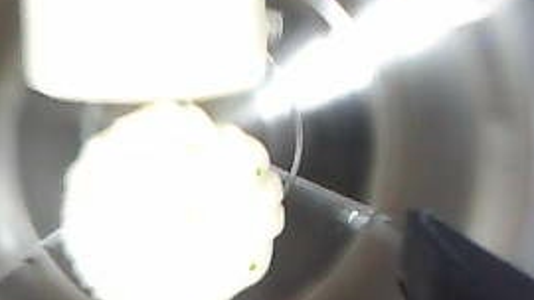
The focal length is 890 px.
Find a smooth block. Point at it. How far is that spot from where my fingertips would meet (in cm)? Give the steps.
Where the fingertips would meet: pixel (145, 244), depth ≈ 12.3 cm
Smooth block: pixel (143, 18), depth ≈ 21.3 cm
Ahead = object depth - fingertip depth = 21.3 - 12.3 = 9.0 cm
Right of the fingertips ≈ 0.0 cm
Down from the fingertips ≈ -3.2 cm
Distance = sqrt(ahead^2 + right^2 + down^2) = sqrt(9.0^2 + 0.0^2 + (-3.2)^2) = 9.6 cm
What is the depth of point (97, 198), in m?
0.224
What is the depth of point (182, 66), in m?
0.215
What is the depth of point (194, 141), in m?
0.220
